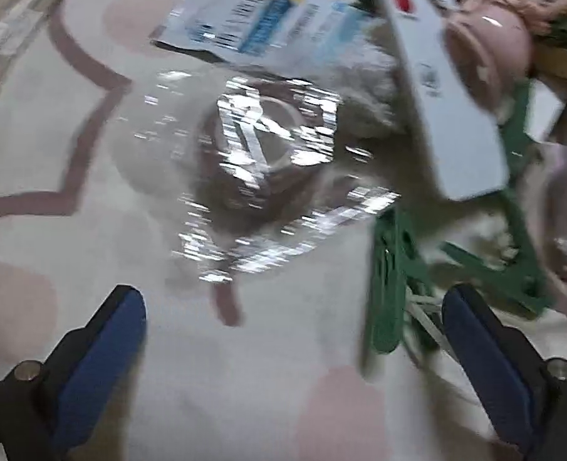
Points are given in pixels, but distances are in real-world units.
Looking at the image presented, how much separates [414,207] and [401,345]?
0.052 m

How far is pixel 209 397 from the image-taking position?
0.116m

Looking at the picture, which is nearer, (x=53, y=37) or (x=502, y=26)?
(x=502, y=26)

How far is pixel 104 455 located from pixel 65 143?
0.132 meters

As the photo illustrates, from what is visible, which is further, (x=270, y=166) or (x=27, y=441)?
(x=270, y=166)

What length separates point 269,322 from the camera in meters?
0.127

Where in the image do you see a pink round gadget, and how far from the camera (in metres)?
[490, 42], 0.114 metres

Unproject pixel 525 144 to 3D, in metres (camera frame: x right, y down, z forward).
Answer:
(0.098, -0.032, 0.131)

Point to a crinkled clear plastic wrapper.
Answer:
[261,161]

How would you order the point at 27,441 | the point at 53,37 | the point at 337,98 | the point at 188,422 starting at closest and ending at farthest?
the point at 27,441 → the point at 188,422 → the point at 337,98 → the point at 53,37

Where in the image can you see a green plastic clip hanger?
(396,274)

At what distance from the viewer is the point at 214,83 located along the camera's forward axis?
0.164 meters

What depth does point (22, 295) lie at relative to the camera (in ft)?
0.420

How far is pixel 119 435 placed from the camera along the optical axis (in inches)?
4.34

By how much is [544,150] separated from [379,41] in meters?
0.093

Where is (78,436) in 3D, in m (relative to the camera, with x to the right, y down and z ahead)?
(-0.046, 0.049, 0.070)

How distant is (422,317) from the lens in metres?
0.126

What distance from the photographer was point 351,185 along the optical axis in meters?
0.146

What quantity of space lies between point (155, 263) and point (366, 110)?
0.309ft

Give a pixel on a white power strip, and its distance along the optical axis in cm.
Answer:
[440, 92], 11.8 cm

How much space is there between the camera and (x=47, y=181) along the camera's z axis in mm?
147
